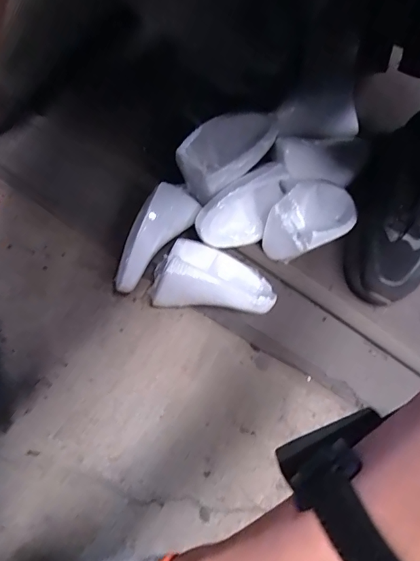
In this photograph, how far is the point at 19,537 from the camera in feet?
1.522

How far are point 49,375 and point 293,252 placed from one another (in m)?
0.344

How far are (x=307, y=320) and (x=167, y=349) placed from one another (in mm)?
188

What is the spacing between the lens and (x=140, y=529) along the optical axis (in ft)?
1.540

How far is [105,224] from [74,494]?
34.6 centimetres

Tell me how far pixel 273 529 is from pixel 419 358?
1.394ft

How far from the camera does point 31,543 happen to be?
0.462 m

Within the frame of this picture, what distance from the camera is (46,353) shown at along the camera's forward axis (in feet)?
1.763

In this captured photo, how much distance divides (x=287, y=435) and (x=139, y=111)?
1.671 feet

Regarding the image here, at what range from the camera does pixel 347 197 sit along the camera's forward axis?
610mm

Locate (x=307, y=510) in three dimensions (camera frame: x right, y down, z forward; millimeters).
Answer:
(46, 107, 199)

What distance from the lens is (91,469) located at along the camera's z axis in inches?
19.46

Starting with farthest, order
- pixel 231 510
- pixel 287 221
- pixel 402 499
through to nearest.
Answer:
pixel 287 221 > pixel 231 510 > pixel 402 499

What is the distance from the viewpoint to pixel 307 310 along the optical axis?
1.878 feet

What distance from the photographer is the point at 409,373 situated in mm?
534

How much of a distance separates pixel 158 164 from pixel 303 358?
0.349 meters

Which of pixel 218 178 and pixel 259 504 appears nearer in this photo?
pixel 259 504

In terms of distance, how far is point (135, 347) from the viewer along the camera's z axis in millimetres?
547

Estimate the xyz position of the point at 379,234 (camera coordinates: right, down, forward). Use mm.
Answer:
(220, -60, 556)

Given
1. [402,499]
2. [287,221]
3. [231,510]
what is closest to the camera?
[402,499]

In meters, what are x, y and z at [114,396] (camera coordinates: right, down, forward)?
(-0.118, 0.142, 0.526)

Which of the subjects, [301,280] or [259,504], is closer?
[259,504]

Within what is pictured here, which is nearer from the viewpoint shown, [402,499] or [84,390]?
[402,499]
